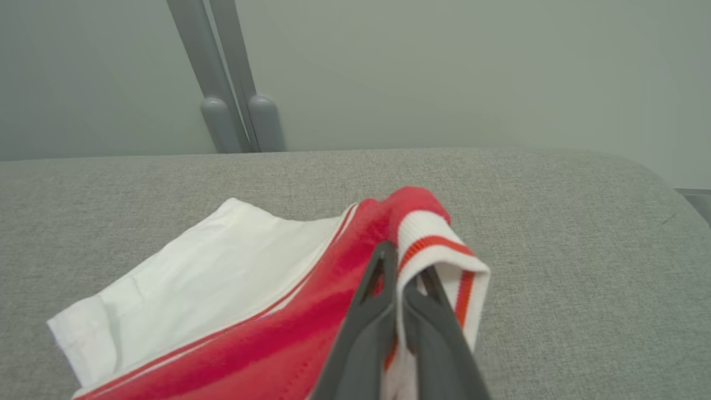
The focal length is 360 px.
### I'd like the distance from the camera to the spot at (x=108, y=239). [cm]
22.7

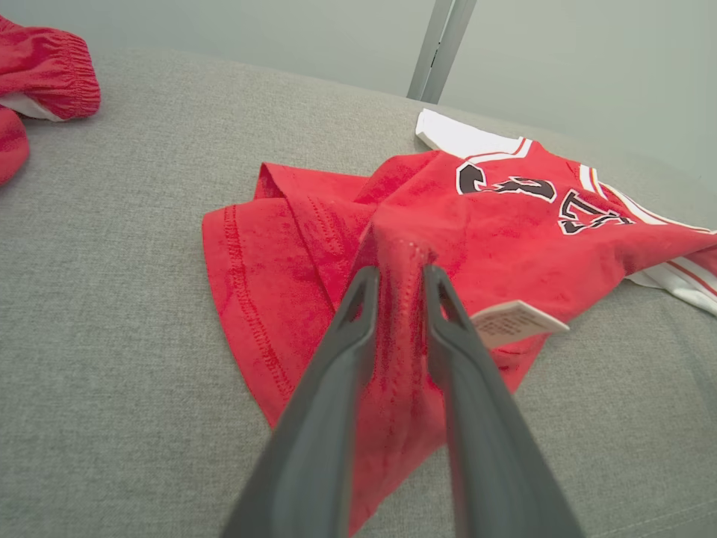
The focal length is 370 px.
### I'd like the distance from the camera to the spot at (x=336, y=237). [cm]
20.3

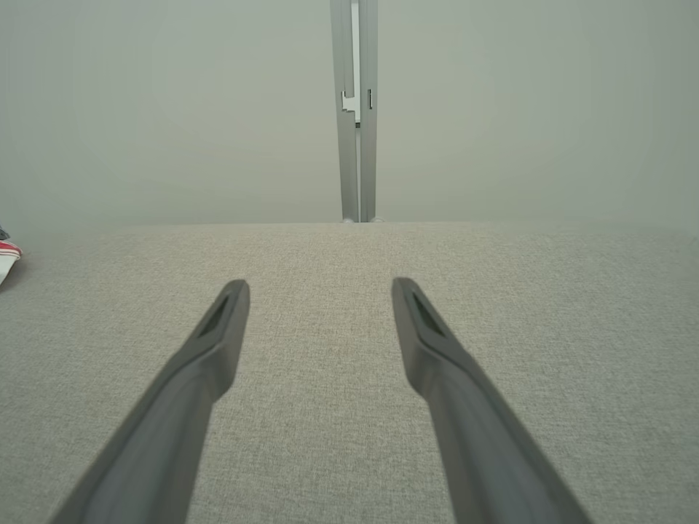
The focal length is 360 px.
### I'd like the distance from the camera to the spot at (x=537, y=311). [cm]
32.1

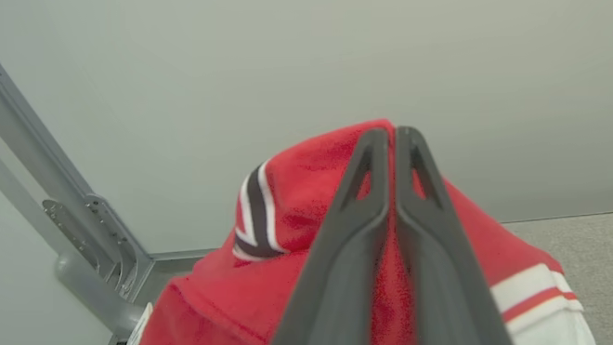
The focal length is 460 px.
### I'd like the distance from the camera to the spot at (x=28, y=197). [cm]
63.4

